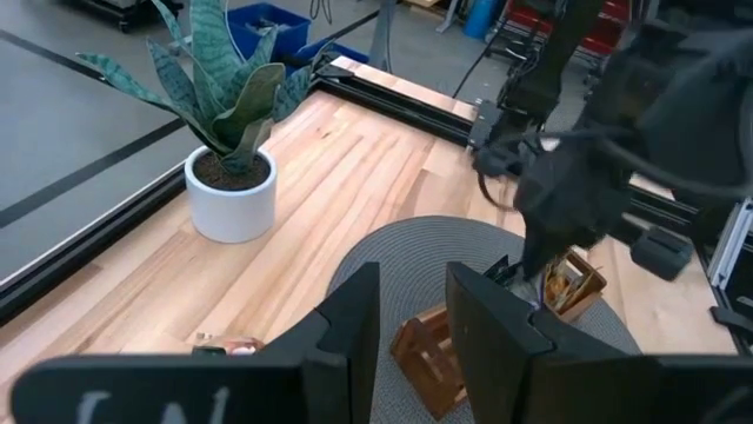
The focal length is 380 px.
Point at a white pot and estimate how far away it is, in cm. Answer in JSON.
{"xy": [233, 213], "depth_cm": 39.9}
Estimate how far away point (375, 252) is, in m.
0.47
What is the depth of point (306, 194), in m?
0.52
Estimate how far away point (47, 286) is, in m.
0.34
